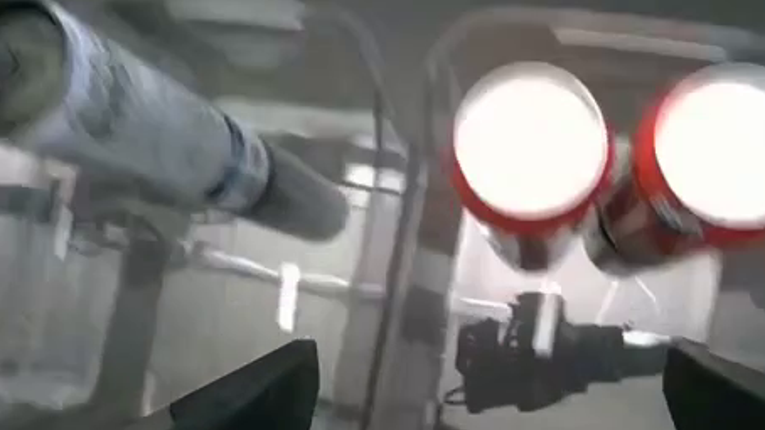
[request] How far is the can at (x=718, y=179) laterally from where the fingertips are?
1: left: 8.6 cm
2: right: 8.6 cm
[reply] 2: right: 8.6 cm
[request] Please report the up or down distance, in the wrist camera image, between the gripper's pointing line and the can at (x=718, y=179). (in cm)
[reply] up: 1.7 cm
[request] How far forward of the tool tip is the can at (x=718, y=179), along the tool axis?
1: 9.3 cm
2: 25.5 cm
3: 15.4 cm
[reply] 1: 9.3 cm
